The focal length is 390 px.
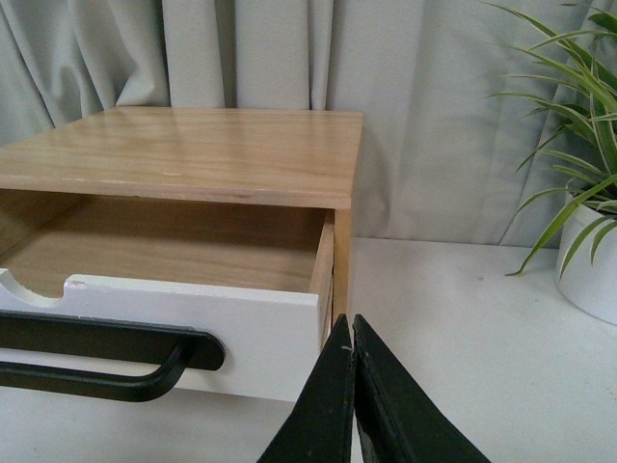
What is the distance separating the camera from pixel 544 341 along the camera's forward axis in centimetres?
43.4

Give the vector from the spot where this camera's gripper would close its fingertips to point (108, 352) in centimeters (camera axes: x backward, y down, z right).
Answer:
(-10.8, 4.1, -11.7)

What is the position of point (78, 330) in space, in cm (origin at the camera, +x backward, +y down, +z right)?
(-20.3, 5.0, -12.3)

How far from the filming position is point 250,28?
47.0 centimetres

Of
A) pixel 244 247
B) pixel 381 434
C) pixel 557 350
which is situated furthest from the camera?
pixel 557 350

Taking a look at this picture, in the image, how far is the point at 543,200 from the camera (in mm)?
543

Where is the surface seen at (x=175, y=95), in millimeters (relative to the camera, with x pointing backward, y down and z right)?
(-523, -192, -182)

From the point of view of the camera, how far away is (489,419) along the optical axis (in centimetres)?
35.4

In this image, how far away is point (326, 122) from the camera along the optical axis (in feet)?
1.484

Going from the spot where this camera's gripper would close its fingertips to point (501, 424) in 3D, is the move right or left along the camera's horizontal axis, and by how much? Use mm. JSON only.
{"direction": "right", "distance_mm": 169}

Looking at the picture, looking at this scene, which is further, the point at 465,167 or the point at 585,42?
the point at 465,167

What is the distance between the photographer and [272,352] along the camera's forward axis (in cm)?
19.7

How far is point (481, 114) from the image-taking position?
0.499 m

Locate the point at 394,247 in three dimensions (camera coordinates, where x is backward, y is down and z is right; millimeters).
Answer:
(-600, 18, 134)

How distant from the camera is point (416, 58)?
0.472 meters

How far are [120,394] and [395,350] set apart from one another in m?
0.311

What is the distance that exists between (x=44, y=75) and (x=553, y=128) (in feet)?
2.185

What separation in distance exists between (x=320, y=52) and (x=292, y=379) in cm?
40.0

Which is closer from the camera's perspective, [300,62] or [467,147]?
[300,62]

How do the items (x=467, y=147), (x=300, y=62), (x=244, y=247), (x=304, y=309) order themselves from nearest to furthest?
(x=304, y=309) → (x=244, y=247) → (x=300, y=62) → (x=467, y=147)

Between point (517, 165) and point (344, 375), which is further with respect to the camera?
point (517, 165)

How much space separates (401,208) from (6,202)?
48.4cm

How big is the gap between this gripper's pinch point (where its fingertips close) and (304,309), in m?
0.080

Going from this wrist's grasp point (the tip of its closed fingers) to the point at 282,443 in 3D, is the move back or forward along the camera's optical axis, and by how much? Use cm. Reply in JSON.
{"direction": "back", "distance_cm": 4.1}

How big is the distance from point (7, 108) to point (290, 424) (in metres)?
0.685

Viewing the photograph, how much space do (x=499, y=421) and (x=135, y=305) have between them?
0.338 metres

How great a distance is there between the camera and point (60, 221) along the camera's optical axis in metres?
0.416
